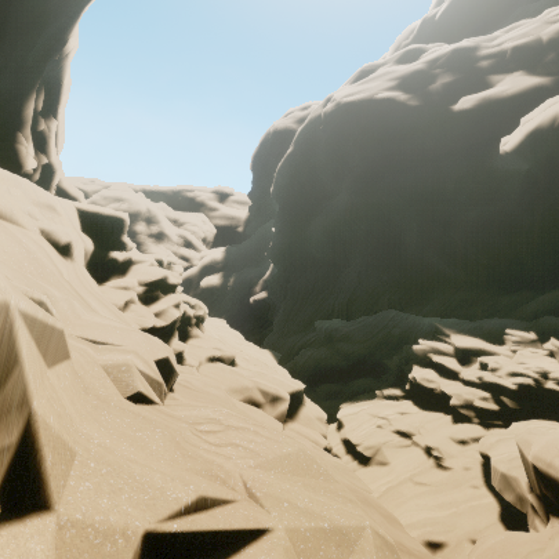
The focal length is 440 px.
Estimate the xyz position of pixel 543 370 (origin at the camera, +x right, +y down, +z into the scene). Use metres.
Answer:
(10.12, 3.41, 18.39)

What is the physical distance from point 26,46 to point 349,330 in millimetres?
25090

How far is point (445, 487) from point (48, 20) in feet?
75.5

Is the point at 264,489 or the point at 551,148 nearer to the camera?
the point at 264,489

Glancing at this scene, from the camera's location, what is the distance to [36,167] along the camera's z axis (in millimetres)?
23650

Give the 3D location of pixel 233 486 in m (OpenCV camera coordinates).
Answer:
(-0.31, 1.31, 2.94)

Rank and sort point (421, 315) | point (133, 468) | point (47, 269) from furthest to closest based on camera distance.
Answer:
point (421, 315) → point (47, 269) → point (133, 468)

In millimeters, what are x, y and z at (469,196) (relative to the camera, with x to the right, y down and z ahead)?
(12792, -5766, 30694)

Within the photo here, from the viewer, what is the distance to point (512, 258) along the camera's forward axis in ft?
88.4

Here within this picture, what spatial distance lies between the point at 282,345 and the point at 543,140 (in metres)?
28.8

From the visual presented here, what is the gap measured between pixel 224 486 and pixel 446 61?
47.1 m

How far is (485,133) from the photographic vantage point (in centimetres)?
3289

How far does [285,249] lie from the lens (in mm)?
54359

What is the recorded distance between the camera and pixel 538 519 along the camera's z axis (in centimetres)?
1141

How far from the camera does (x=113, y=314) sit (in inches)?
310

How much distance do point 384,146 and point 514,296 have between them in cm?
1844

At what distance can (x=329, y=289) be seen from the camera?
45.7 metres

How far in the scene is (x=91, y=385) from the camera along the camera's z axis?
3.08 meters

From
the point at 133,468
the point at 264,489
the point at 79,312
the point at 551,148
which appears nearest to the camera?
the point at 133,468

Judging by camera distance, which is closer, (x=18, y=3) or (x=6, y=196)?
(x=6, y=196)

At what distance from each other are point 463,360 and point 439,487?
24.5ft

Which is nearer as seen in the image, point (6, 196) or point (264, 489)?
point (264, 489)

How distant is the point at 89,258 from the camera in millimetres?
9559
